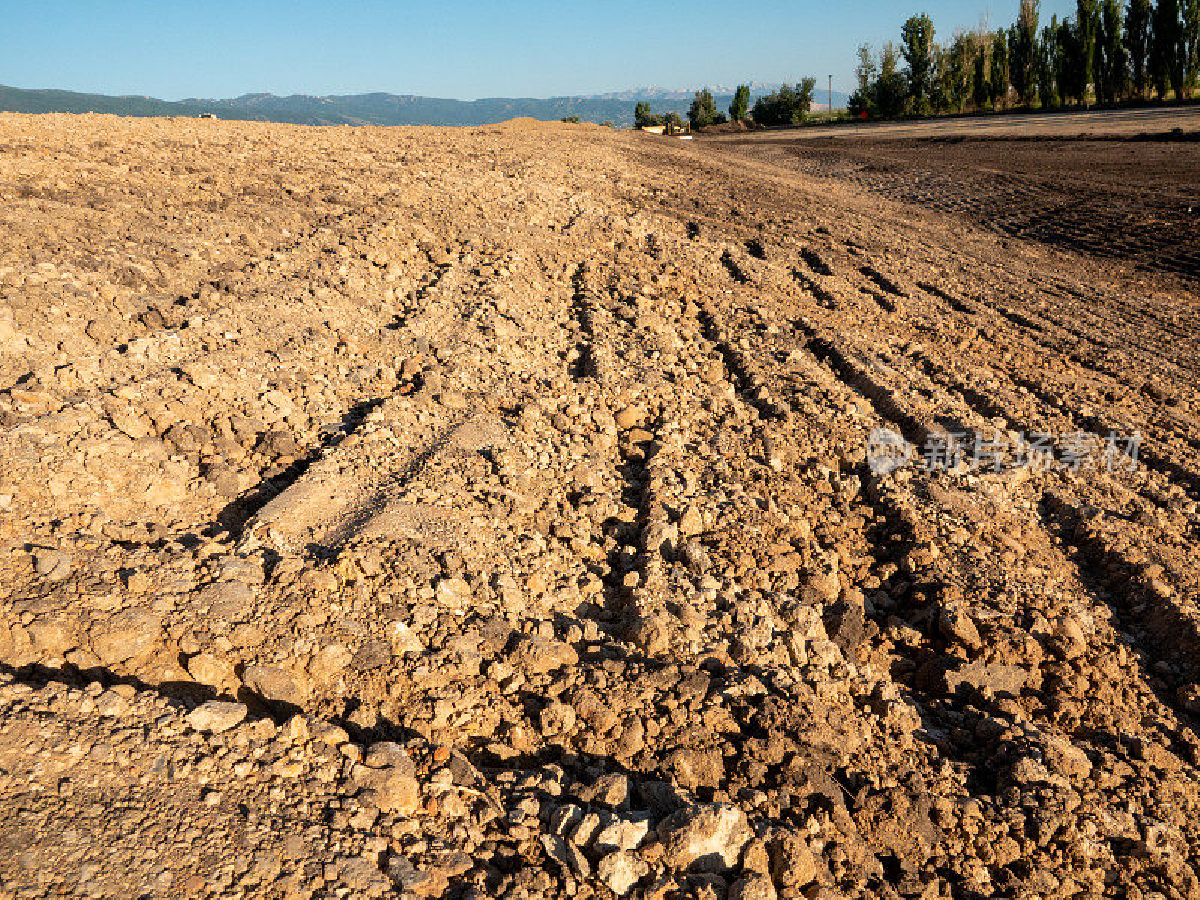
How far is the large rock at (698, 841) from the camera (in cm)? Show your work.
Opposite edges: (657, 833), (752, 833)
Real span ≈ 27.7 cm
Apparent span = 752 − 657 = 95 px
Focal length ≈ 730 px
Depth = focal length × real span ÷ apparent span = 730 × 27.7 ÷ 95 = 212.9 cm
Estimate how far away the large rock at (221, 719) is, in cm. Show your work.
Opposite edges: (187, 715), (245, 718)
Real span ≈ 17.2 cm
Apparent span = √((245 − 187)² + (718 − 715)²) = 58 px
Depth = focal length × real span ÷ apparent span = 730 × 17.2 ÷ 58 = 216.5 cm
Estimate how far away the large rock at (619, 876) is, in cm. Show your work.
Opposite edges: (606, 886), (637, 857)
Real span ≈ 11.8 cm
Apparent span = √((637 − 606)² + (886 − 857)²) = 42 px
Depth = focal length × real span ÷ apparent span = 730 × 11.8 ÷ 42 = 205.1 cm
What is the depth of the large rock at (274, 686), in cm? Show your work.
Opposite edges: (245, 670), (304, 700)
Real span ≈ 22.9 cm
Apparent span = √((304 − 245)² + (700 − 670)²) = 66 px
Depth = focal length × real span ÷ apparent span = 730 × 22.9 ÷ 66 = 253.3 cm
